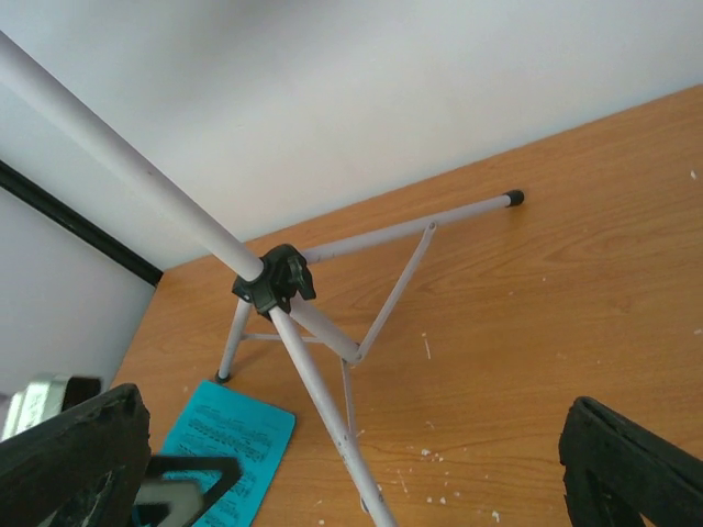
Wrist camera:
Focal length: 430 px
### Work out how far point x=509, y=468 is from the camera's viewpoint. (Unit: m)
around 0.354 metres

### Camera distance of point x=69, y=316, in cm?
around 81.7 centimetres

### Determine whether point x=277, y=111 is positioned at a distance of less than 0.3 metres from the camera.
no

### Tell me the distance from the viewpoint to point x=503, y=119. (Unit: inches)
around 21.5 inches

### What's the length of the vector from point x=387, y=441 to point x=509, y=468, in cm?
around 11.9 centimetres

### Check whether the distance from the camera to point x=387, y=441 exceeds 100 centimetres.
no

